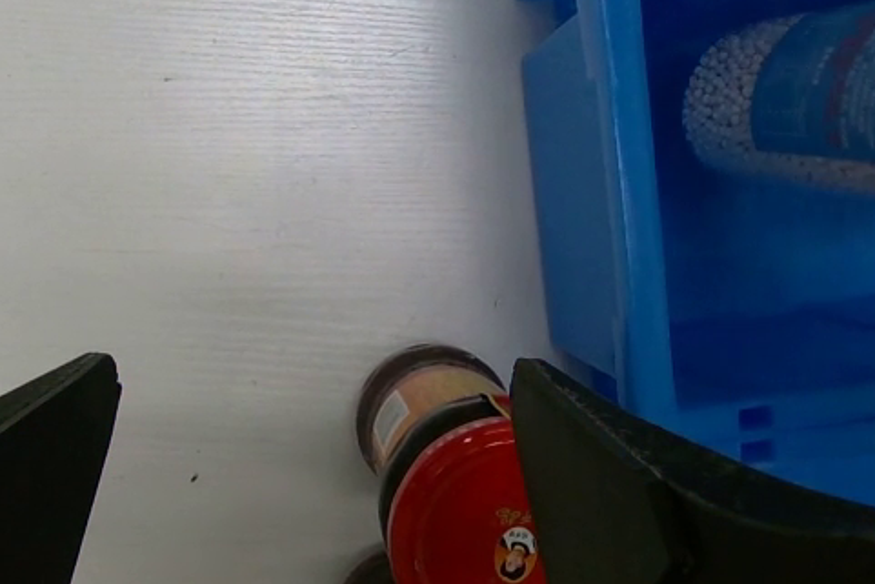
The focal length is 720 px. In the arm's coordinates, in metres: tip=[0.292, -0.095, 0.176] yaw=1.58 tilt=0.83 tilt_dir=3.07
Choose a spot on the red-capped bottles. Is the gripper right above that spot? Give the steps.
Red-capped bottles: at (468, 532)
Spot straight below the gripper: (293, 309)
Error right in the image ≈ 0.043 m
Error up in the image ≈ -0.048 m
Image right, in the arm's axes = (cos(yaw), sin(yaw)) = (cos(1.58), sin(1.58)) = (-0.009, 1.000)
Image up, in the arm's axes = (-sin(yaw), cos(yaw)) = (-1.000, -0.009)
Move = error right × image right + error up × image up = 0.043 × (-0.009, 1.000) + (-0.048) × (-1.000, -0.009) = (0.048, 0.043) m
Target = tip + move = (0.292, -0.095) + (0.048, 0.043) = (0.340, -0.052) m
Distance to move = √(0.048² + 0.043²) = 0.064 m
Lined up (within 0.02 m)? 0.064 ≥ 0.02, so no
